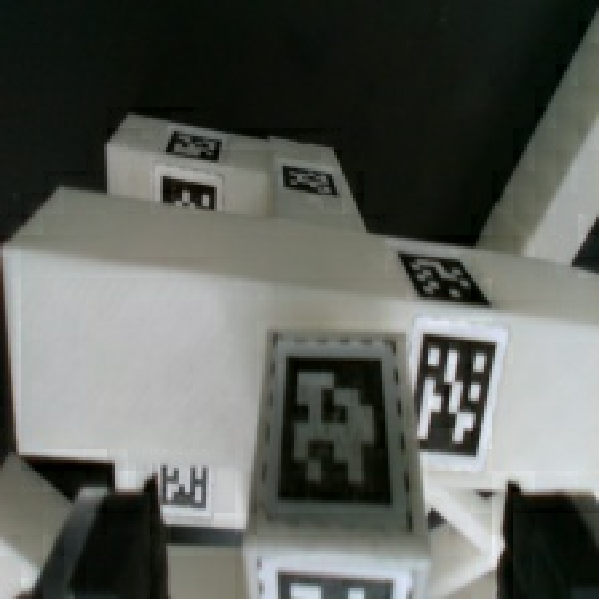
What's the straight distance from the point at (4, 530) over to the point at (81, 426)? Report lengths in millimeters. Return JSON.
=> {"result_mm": 120}
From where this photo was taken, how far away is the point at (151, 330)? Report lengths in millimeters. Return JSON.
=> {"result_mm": 107}
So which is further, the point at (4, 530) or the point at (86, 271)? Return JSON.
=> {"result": "point at (4, 530)"}
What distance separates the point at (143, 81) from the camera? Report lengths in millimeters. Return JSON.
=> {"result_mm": 188}
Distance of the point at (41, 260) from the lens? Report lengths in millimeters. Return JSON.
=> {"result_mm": 101}
